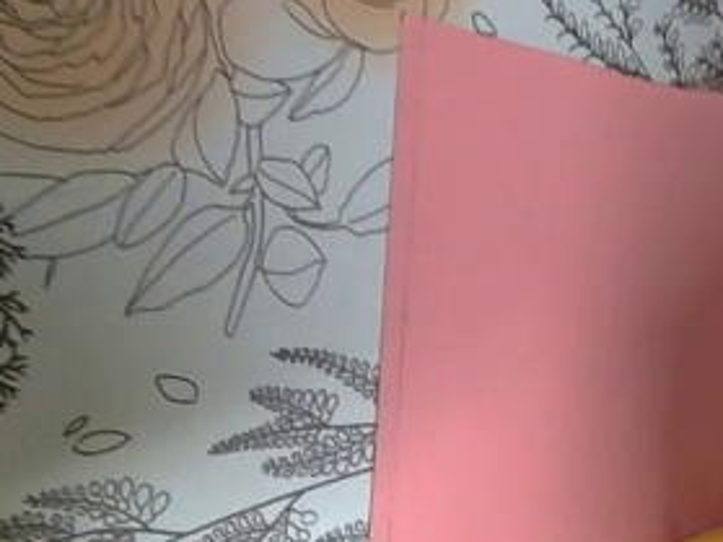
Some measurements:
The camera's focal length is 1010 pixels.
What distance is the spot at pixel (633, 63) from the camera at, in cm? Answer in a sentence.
The distance between the lens and the spot at pixel (633, 63) is 16.1 centimetres.
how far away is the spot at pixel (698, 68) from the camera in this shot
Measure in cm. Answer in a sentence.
The spot at pixel (698, 68) appears at a camera distance of 17.2 centimetres.
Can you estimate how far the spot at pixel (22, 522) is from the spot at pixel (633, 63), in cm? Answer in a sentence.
In the real scene, the spot at pixel (633, 63) and the spot at pixel (22, 522) are separated by 11.3 centimetres, point to point.
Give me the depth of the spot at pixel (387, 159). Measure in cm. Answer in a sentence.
Seen from the camera, the spot at pixel (387, 159) lies at a depth of 13.3 centimetres.
